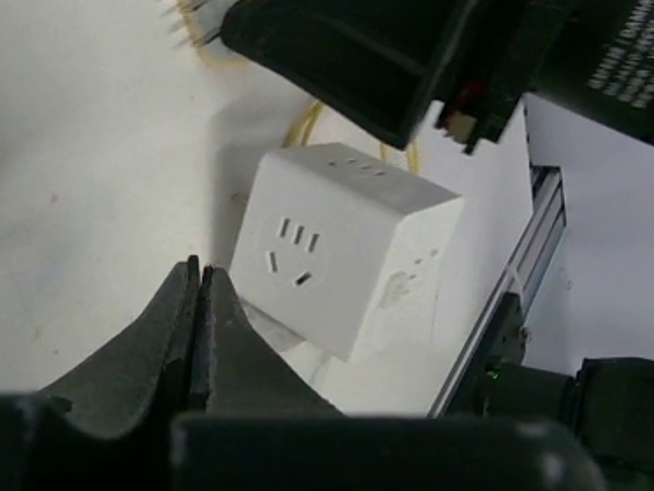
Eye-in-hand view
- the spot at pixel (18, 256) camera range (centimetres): 19.7
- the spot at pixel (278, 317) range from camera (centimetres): 25.5
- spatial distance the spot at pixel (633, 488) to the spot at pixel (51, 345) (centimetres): 40.3
